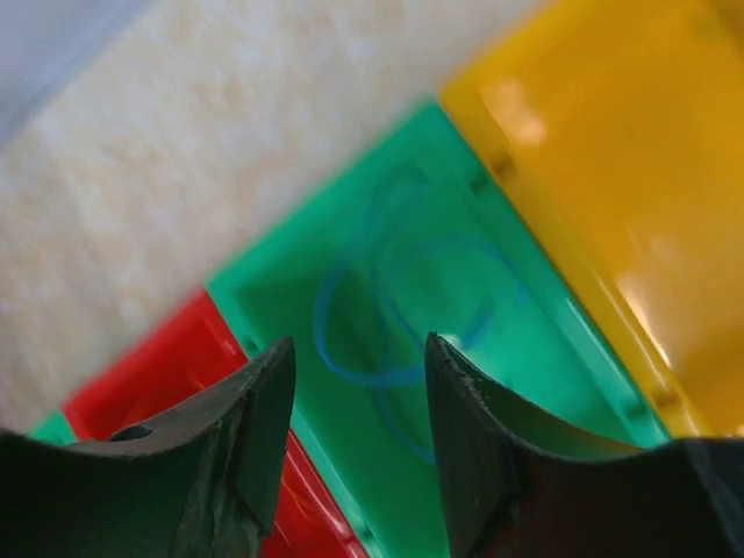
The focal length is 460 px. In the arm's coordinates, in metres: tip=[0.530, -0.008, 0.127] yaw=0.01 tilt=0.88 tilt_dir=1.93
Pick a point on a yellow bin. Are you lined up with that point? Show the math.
Yellow bin: pixel (602, 116)
Where the gripper would land, going straight down: (433, 310)
Offset right in the image ≈ 0.077 m
Offset up in the image ≈ 0.092 m
Image right, in the arm's axes = (cos(yaw), sin(yaw)) = (cos(0.01), sin(0.01)) = (1.000, 0.010)
Image up, in the arm's axes = (-sin(yaw), cos(yaw)) = (-0.010, 1.000)
Move = offset right × image right + offset up × image up = 0.077 × (1.000, 0.010) + 0.092 × (-0.010, 1.000) = (0.076, 0.093) m
New position = tip + move = (0.530, -0.008) + (0.076, 0.093) = (0.606, 0.085) m
Distance to move = √(0.076² + 0.093²) = 0.120 m
Lined up (within 0.02 m)? 0.120 ≥ 0.02, so no
